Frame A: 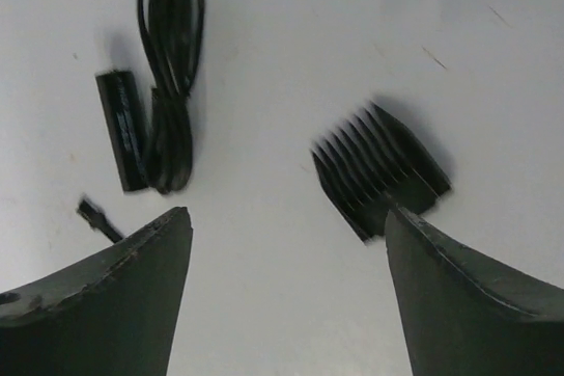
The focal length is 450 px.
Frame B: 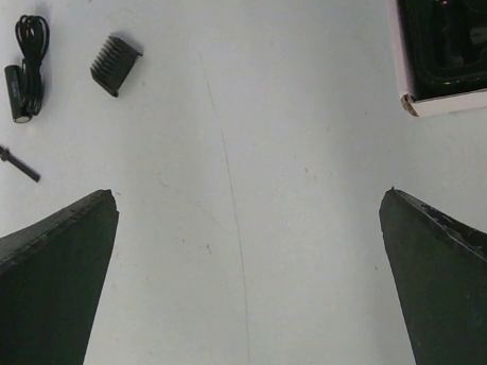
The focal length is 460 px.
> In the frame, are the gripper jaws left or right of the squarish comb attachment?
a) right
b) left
a)
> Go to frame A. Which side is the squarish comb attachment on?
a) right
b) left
a)
